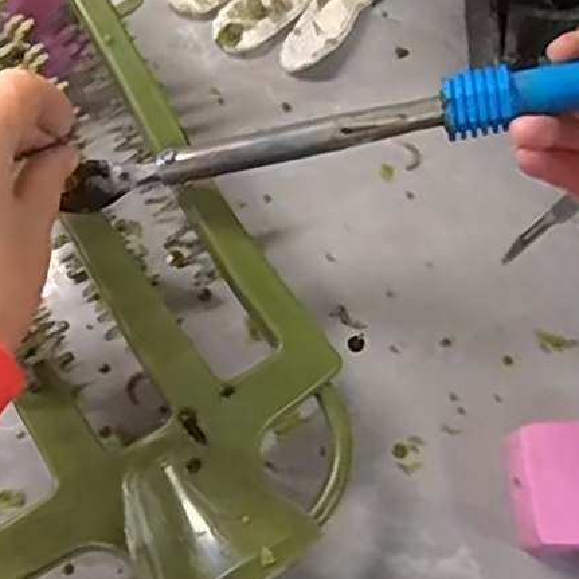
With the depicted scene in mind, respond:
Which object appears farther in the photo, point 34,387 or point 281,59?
point 281,59

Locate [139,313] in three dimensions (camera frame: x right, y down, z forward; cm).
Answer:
(-6.5, 1.1, 34.9)

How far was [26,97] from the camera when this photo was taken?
0.901 ft

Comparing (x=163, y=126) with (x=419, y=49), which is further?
(x=419, y=49)

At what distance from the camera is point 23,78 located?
27.7 centimetres

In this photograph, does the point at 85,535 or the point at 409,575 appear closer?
the point at 85,535

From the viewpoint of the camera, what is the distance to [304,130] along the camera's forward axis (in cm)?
33.9

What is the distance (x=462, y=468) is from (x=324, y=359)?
0.294 feet

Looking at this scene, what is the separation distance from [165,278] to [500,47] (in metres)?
0.210

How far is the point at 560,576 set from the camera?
376mm

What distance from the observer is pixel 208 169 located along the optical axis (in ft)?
1.152

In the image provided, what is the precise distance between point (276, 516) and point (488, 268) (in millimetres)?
182

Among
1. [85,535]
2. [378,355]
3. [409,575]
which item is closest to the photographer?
[85,535]

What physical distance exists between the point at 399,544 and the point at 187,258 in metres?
0.173

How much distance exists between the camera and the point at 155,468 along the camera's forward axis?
326 millimetres

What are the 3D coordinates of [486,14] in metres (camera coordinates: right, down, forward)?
(0.105, -0.147, 0.457)

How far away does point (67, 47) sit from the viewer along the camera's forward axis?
0.426m

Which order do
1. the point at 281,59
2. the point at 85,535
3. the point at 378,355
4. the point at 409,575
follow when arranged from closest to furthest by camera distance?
1. the point at 85,535
2. the point at 409,575
3. the point at 378,355
4. the point at 281,59

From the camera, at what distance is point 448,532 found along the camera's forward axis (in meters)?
0.377

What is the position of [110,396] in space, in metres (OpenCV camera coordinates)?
(-0.087, 0.052, 0.387)

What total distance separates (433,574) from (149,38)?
0.326m

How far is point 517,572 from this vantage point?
0.375 meters

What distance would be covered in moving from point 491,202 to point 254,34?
16.2 centimetres
